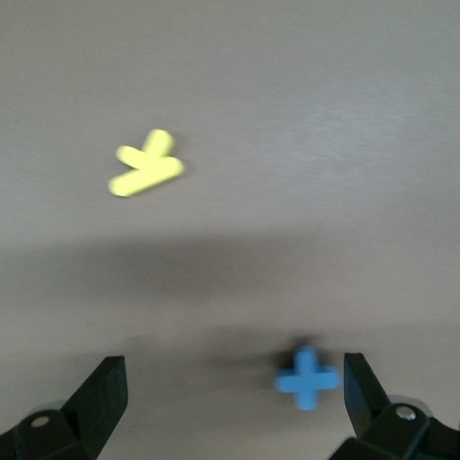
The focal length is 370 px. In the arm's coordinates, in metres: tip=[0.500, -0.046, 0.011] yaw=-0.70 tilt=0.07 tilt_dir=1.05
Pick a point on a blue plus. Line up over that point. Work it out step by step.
Blue plus: at (310, 378)
Going straight down, the gripper lands at: (238, 349)
Offset right in the picture ≈ 0.035 m
Offset up in the picture ≈ -0.011 m
Picture right, in the arm's axes = (cos(yaw), sin(yaw)) = (cos(-0.70), sin(-0.70)) = (0.765, -0.644)
Picture up, in the arm's axes = (-sin(yaw), cos(yaw)) = (0.644, 0.765)
Move = offset right × picture right + offset up × picture up = 0.035 × (0.765, -0.644) + (-0.011) × (0.644, 0.765) = (0.020, -0.031) m
Target = tip + move = (0.500, -0.046) + (0.020, -0.031) = (0.520, -0.077) m
Distance to move = √(0.020² + (-0.031)²) = 0.037 m
Lined up before the move (within 0.02 m)? 0.037 ≥ 0.02, so no
